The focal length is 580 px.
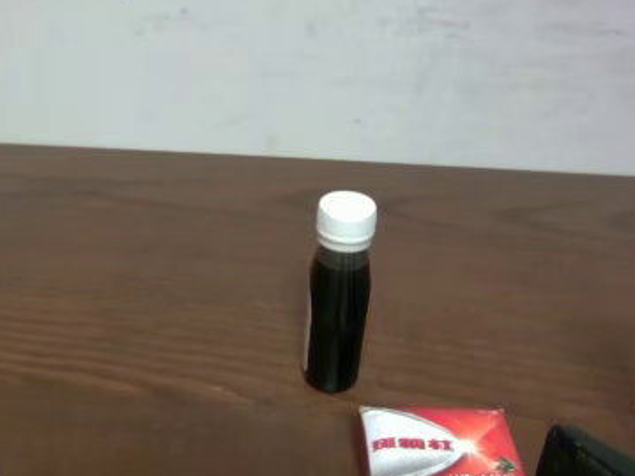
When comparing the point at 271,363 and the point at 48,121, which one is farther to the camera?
the point at 48,121

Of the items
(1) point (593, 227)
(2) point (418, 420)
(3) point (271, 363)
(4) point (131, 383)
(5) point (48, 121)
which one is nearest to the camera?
(2) point (418, 420)

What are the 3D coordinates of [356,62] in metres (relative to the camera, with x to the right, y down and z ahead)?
(0.036, -0.171, 0.574)

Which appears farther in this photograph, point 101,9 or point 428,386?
point 101,9

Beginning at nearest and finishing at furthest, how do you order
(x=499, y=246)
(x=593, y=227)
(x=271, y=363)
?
(x=271, y=363), (x=499, y=246), (x=593, y=227)

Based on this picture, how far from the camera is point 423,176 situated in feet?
1.982

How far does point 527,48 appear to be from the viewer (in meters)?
0.568

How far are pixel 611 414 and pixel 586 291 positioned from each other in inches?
4.96

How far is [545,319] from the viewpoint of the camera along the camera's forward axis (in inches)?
16.14

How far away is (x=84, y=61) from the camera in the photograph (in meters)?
0.575

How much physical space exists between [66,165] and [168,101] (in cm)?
12.8

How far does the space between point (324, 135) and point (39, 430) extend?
1.364 feet

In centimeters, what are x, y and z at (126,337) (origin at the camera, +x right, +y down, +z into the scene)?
(-12.4, 6.4, 36.0)

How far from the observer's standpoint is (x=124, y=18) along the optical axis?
0.553 meters

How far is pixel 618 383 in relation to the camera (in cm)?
36.2

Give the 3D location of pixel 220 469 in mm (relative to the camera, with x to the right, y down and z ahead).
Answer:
(-49, 116, 282)

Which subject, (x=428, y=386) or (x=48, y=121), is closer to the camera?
(x=428, y=386)

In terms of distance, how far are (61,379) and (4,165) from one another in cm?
34.9

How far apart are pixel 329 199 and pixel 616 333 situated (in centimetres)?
23.3

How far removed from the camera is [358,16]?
21.78 inches

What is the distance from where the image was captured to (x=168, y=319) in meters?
0.380

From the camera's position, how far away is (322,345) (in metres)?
0.316

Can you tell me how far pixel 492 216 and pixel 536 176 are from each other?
0.386 feet
